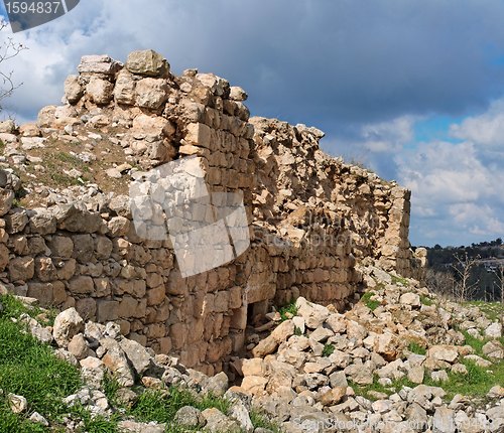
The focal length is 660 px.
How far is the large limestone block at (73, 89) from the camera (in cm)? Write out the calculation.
Edge pixels: (73, 74), (73, 104)
Real size ≈ 40.2 cm
Apparent size = 104 - 74 = 30 px
Depth = focal length * real size / apparent size = 660 * 40.2 / 30 = 884.4 cm
